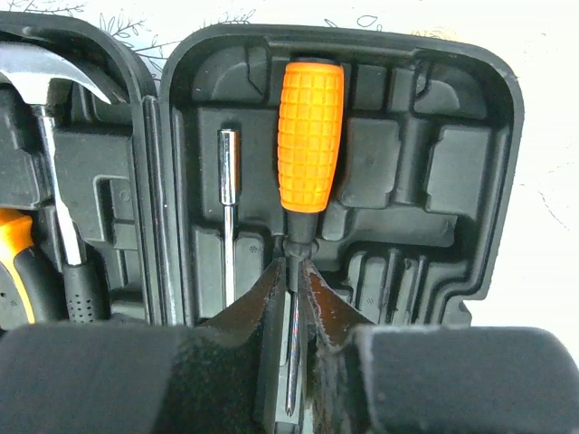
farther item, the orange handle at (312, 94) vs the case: The case.
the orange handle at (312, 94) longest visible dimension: 6.7 centimeters.
